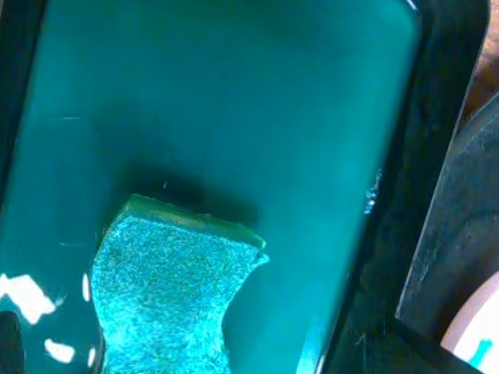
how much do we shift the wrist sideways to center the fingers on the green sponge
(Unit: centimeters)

0.6 cm left

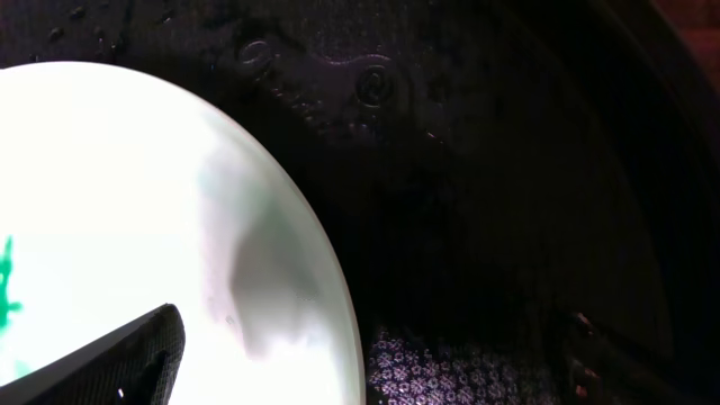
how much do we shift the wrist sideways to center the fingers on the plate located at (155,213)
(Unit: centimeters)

6.5 cm left

